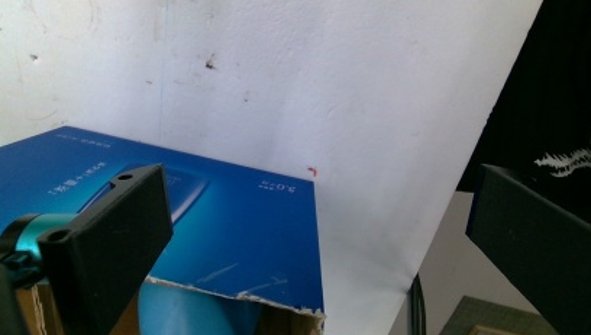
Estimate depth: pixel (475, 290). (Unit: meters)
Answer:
1.182
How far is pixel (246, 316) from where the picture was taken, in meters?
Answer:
0.176
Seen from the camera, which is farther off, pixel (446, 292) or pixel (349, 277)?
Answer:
pixel (446, 292)
